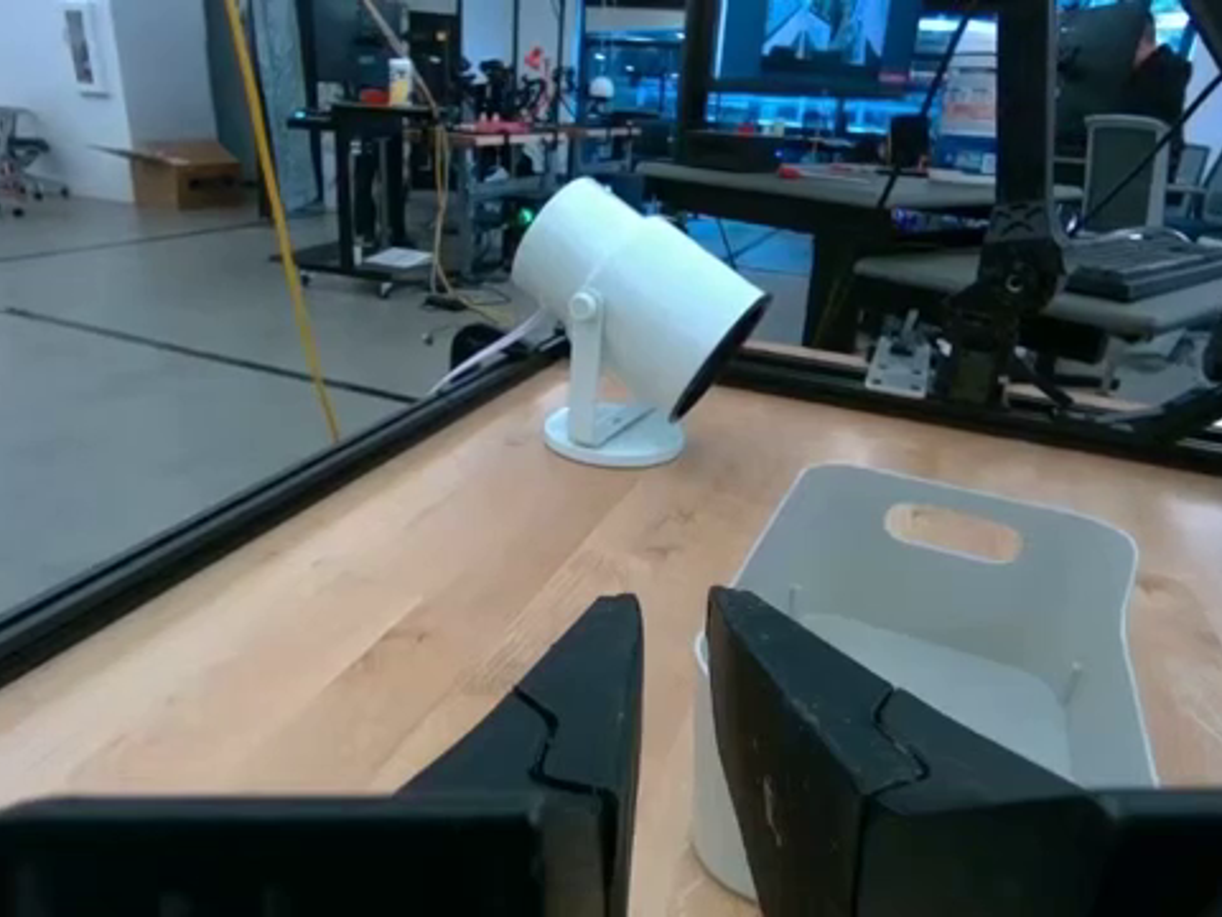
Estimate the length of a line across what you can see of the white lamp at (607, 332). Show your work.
Actual span ≈ 17.1 cm
Opposite edges: (546, 434), (673, 225)
Apparent span = √((673 − 546)² + (434 − 225)²) = 245 px
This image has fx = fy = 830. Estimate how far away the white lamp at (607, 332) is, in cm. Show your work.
Depth = focal length × actual span ÷ apparent span = 830 × 17.1 ÷ 245 = 57.9 cm
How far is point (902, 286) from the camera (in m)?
1.001
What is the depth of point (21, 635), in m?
0.347
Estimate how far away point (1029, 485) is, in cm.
58.5
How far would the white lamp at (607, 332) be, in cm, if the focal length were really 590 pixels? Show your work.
Depth = focal length × actual span ÷ apparent span = 590 × 17.1 ÷ 245 = 41.2 cm
